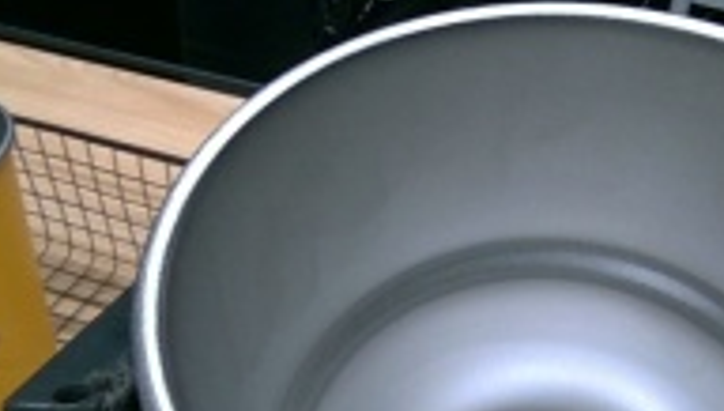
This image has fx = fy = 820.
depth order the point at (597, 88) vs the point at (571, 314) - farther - the point at (571, 314)
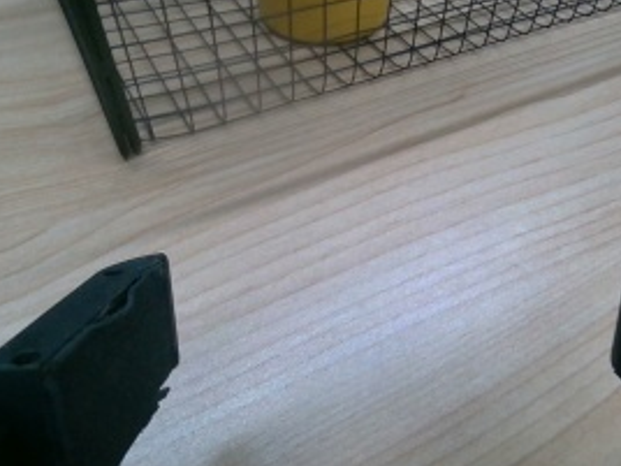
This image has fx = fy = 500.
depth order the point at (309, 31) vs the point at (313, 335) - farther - the point at (309, 31)
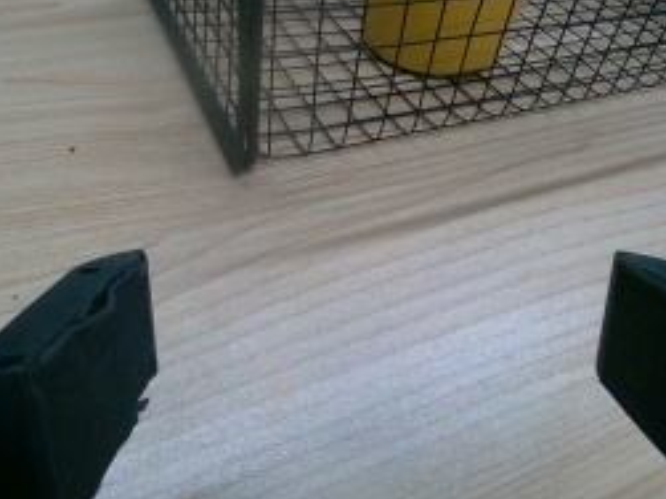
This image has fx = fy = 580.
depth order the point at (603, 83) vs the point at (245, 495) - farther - the point at (603, 83)
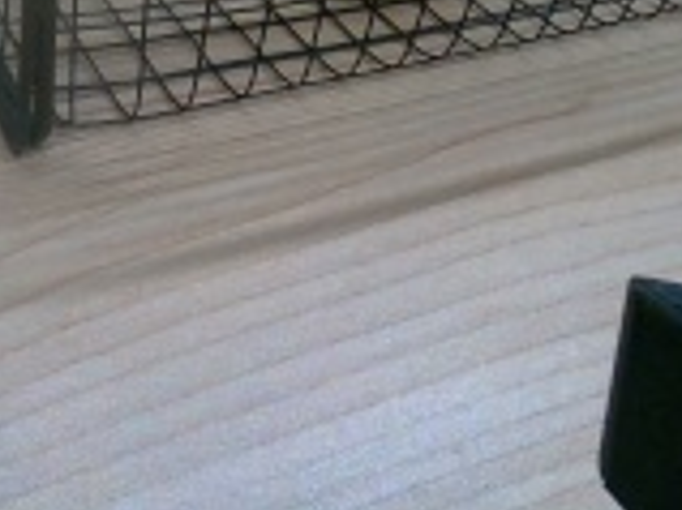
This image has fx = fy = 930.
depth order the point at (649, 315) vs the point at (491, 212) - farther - the point at (491, 212)
